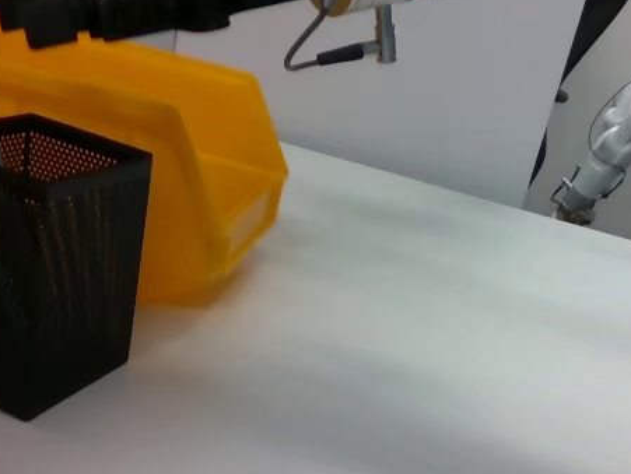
Going straight from the pen holder at pixel [25, 284] to the trash can at pixel [213, 146] covers 0.25 m.
The camera is separated from the trash can at pixel [213, 146] by 0.58 m.
Measured from the camera, the pen holder at pixel [25, 284] is 0.36 m away.
